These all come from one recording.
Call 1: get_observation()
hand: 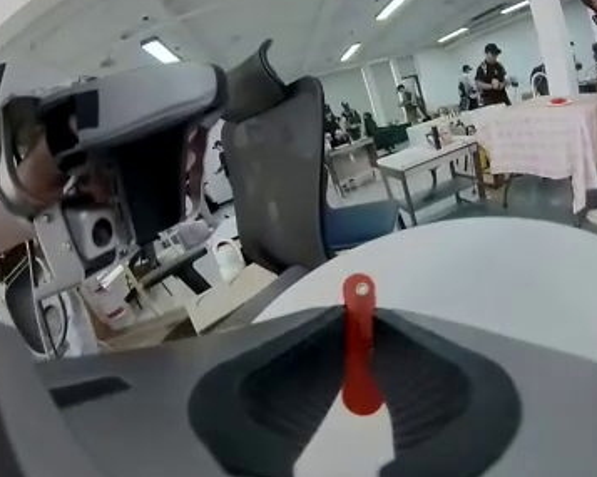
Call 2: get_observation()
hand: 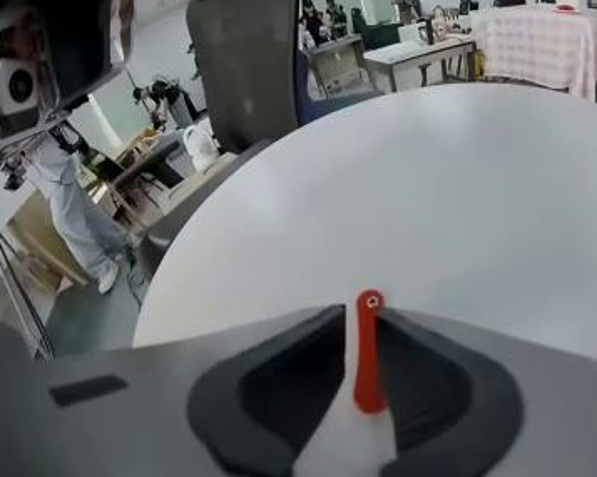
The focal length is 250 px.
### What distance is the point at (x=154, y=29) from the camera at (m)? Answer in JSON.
{"result_m": 3.56}

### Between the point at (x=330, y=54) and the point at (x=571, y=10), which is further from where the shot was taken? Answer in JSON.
{"result": "point at (x=330, y=54)"}

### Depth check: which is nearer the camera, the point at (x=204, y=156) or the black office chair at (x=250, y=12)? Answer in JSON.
{"result": "black office chair at (x=250, y=12)"}

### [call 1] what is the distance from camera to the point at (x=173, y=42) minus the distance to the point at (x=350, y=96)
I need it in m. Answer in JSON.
{"result_m": -1.80}

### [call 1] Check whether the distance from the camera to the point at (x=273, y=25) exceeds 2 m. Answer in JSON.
{"result": true}

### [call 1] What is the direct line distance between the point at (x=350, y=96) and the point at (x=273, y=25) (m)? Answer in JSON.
{"result_m": 2.08}

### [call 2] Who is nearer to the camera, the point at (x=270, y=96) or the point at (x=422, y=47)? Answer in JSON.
{"result": "point at (x=270, y=96)"}

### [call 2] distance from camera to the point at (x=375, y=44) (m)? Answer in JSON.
{"result_m": 3.59}

